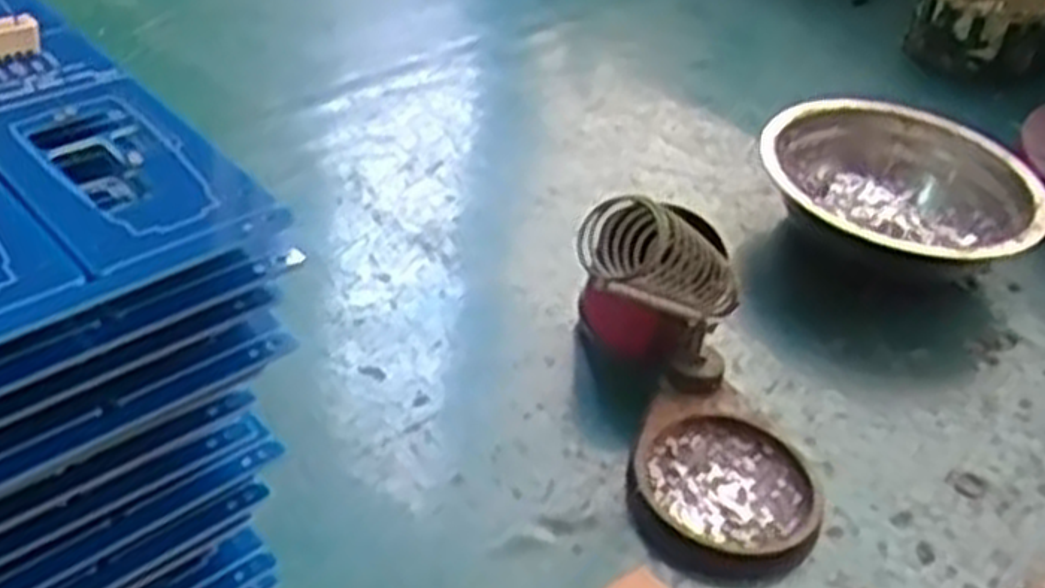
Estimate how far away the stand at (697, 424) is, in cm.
40.7
